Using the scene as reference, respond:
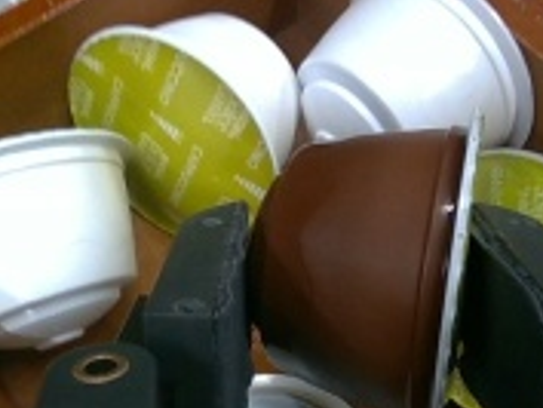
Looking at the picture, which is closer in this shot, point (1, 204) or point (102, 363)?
point (102, 363)

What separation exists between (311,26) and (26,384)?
11.5 cm

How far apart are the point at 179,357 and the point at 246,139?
0.070 metres

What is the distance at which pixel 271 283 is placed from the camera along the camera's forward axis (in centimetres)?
7.9

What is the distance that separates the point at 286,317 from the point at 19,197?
0.063 meters

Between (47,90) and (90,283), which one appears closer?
(90,283)

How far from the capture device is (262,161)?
5.15 inches

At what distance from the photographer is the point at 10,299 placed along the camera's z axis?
0.389ft

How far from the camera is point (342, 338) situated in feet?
0.243

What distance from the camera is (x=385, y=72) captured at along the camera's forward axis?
5.08 inches

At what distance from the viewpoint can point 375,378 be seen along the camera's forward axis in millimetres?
73

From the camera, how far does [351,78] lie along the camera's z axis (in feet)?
0.431

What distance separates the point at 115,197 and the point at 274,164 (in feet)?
0.105

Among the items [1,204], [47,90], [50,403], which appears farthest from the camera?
[47,90]

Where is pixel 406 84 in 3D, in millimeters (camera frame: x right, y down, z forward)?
(26, -23, 128)

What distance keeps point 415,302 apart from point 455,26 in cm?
7.8

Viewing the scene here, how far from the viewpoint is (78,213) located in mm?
124

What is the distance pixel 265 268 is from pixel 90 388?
2.7cm

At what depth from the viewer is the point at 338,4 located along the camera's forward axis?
167mm

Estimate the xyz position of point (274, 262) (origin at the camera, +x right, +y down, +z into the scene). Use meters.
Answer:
(0.000, 0.007, 0.079)

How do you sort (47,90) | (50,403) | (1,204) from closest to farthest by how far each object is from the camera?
(50,403)
(1,204)
(47,90)

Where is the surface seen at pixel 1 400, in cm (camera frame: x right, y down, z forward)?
(-5.2, 3.8, 13.1)

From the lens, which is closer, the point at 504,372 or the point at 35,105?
the point at 504,372
